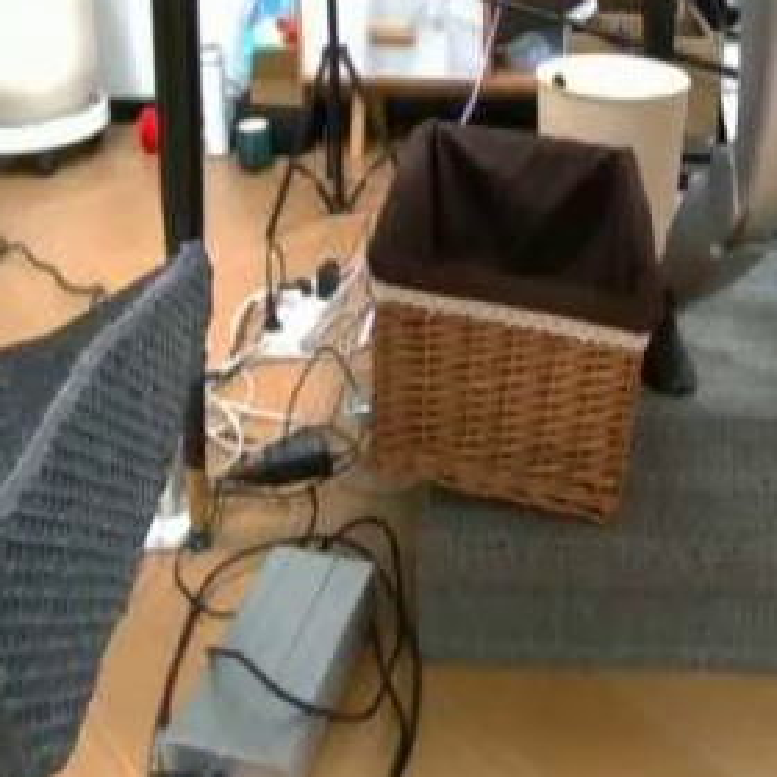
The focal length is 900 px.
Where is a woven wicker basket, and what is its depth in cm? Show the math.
Location: (500, 403)
Endpoints: (376, 377), (632, 429)
Size in the image = sqrt((632 - 376)**2 + (429 - 377)**2) = 261 px
Real size ~ 28.5 cm
Distance = focal length * real size / size in the image = 900 * 28.5 / 261 = 98.3 cm
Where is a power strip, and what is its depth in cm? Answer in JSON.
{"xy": [298, 631], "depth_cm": 97.1}
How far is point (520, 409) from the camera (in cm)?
98.8
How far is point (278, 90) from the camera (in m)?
2.347
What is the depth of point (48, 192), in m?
2.187
